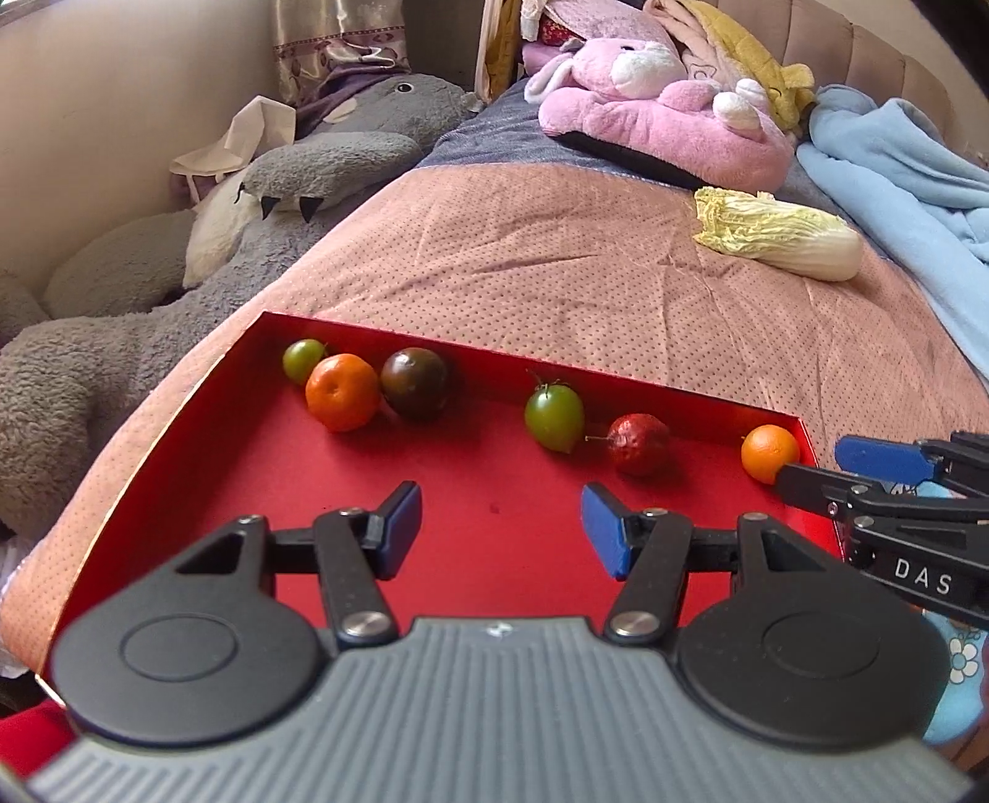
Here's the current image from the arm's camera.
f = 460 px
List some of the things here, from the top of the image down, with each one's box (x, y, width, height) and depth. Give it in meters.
- yellow plush toy: [682, 0, 133, 132]; 0.838 m
- pink plush toy: [525, 38, 269, 156]; 0.517 m
- red box: [59, 313, 780, 316]; 0.204 m
- green tomato: [282, 338, 44, 47]; 0.238 m
- dark brown fruit: [380, 347, 69, 72]; 0.227 m
- small orange fruit: [305, 353, 76, 79]; 0.215 m
- green tomato: [525, 384, 60, 69]; 0.228 m
- red fruit: [606, 413, 63, 63]; 0.220 m
- small orange fruit: [741, 424, 59, 60]; 0.226 m

